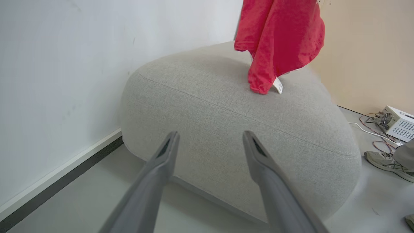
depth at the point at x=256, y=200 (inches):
13
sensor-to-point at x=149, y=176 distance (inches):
3
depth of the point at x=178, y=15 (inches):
24
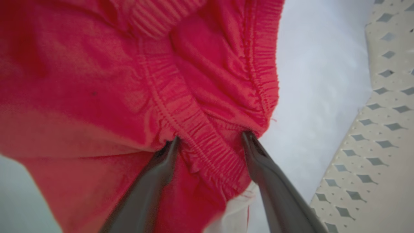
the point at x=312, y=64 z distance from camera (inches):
8
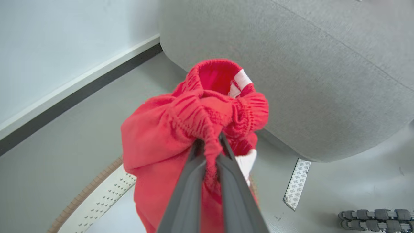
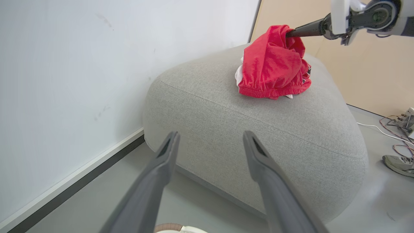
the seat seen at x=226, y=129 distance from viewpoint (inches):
14
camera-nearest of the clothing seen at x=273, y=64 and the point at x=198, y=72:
clothing seen at x=273, y=64
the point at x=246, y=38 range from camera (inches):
54
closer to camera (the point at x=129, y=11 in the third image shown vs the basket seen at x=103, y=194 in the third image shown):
basket seen at x=103, y=194 in the third image shown
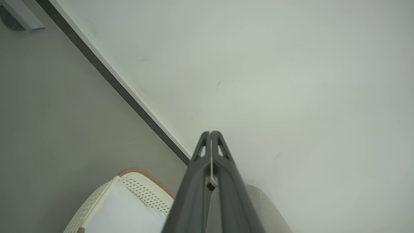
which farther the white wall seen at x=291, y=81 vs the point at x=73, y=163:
white wall seen at x=291, y=81
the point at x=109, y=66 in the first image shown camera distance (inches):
17
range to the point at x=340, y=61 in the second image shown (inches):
9
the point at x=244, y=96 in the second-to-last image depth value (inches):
14
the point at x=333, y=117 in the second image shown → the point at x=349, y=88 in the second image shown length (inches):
2
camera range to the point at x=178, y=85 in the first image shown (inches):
13
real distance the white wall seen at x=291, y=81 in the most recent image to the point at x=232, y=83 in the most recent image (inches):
8
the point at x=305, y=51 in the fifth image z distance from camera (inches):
19
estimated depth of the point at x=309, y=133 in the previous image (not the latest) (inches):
12
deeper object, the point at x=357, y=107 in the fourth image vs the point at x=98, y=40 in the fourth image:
point at x=357, y=107 in the fourth image
